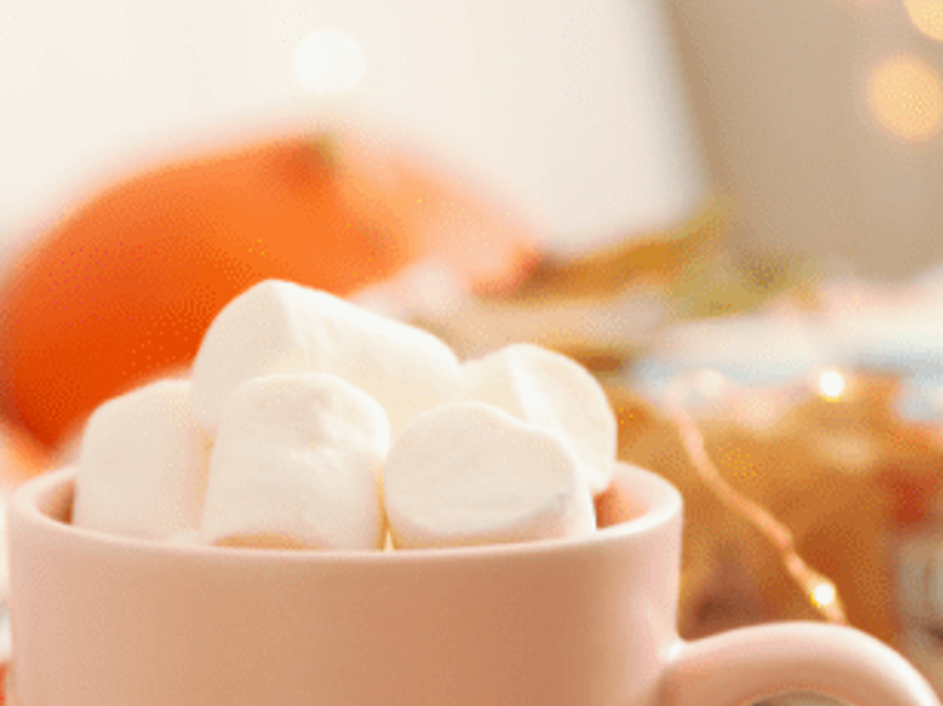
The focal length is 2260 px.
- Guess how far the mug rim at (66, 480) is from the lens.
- 29.6 centimetres.
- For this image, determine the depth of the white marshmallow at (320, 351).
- 27.7 centimetres.
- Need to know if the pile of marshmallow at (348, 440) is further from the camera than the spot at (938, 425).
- Nope.
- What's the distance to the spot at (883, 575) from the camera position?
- 46.0 centimetres.
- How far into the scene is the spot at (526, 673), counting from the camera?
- 25.8 centimetres.
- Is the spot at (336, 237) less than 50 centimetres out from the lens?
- Nope.
